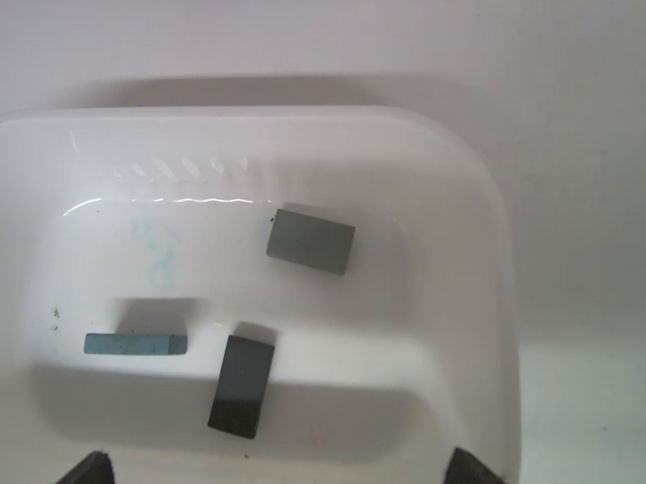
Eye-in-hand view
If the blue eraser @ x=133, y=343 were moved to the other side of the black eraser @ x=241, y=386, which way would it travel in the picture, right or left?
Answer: right
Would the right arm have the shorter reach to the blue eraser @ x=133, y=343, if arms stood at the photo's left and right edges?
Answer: no
